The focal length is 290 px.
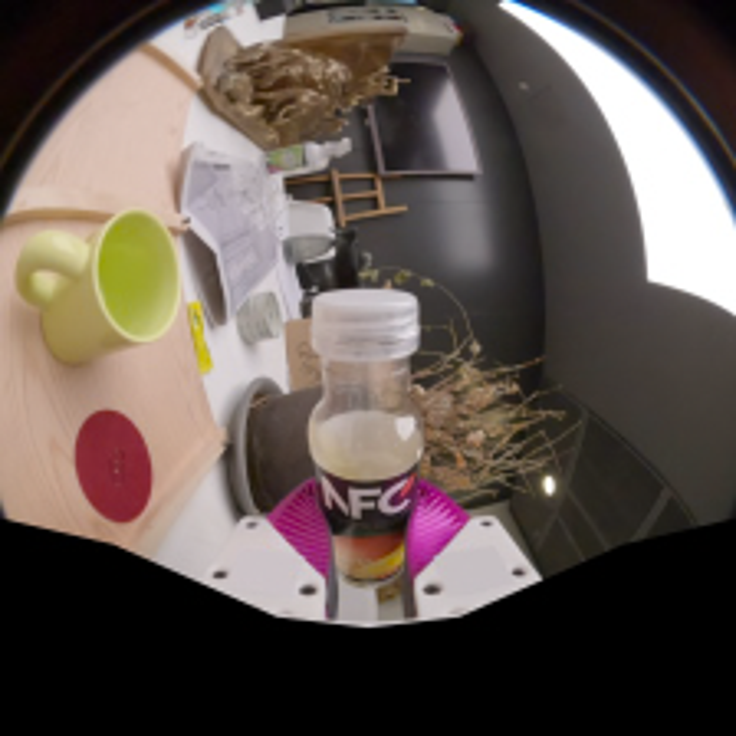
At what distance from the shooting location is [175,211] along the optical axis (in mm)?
248

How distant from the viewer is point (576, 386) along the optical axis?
2.09m

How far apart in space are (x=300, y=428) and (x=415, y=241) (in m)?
2.22

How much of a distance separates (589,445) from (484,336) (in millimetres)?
1441

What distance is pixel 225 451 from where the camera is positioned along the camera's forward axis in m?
0.34

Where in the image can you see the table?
[83, 395]

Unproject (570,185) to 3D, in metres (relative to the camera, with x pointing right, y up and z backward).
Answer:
(1.628, 1.469, -1.501)

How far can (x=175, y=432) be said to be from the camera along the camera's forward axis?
0.24 metres

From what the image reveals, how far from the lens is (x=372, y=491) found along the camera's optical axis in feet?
0.32

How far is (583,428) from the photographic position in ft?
6.49

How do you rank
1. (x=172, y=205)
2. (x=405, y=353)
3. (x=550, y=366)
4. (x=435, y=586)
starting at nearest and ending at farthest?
(x=435, y=586) → (x=405, y=353) → (x=172, y=205) → (x=550, y=366)

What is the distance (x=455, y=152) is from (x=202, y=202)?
245.4cm

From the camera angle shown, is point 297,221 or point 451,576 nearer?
point 451,576

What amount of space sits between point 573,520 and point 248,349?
3150 mm

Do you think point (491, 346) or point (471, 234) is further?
point (491, 346)

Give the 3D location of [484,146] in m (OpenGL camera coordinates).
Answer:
(1.075, 2.062, -1.904)

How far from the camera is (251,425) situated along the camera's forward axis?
1.245ft

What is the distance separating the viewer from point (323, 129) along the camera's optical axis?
62.2 centimetres
